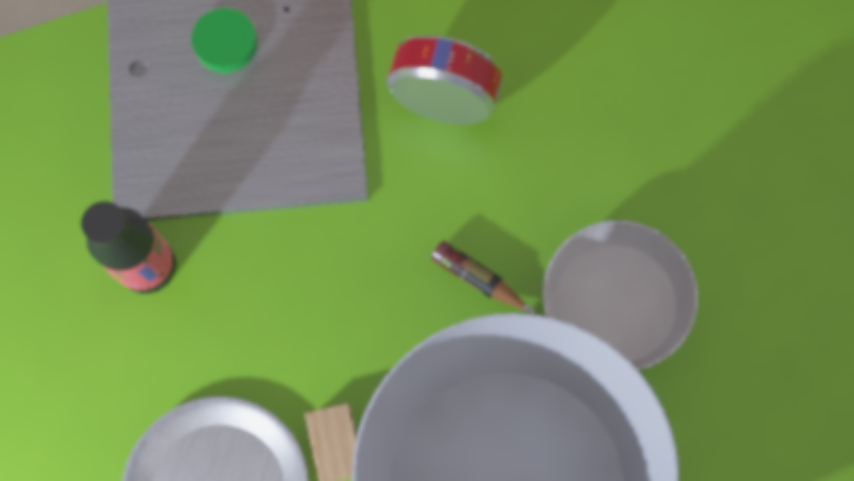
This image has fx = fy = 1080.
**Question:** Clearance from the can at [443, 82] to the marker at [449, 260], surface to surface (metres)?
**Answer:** 0.10 m

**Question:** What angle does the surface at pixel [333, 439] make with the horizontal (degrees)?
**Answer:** 0 deg

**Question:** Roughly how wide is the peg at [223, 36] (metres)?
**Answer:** 0.05 m

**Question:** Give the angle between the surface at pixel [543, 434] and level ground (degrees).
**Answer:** 0 deg

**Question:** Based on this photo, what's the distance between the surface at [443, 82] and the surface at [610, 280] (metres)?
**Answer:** 0.20 m

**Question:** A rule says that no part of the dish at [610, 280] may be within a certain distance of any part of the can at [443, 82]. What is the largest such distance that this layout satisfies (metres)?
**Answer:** 0.11 m

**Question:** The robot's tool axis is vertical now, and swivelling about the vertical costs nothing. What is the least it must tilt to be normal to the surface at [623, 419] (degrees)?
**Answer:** 84 deg

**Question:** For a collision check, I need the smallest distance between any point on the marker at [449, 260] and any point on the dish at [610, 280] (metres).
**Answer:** 0.01 m

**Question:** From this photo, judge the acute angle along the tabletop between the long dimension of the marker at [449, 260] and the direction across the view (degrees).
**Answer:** 35 deg

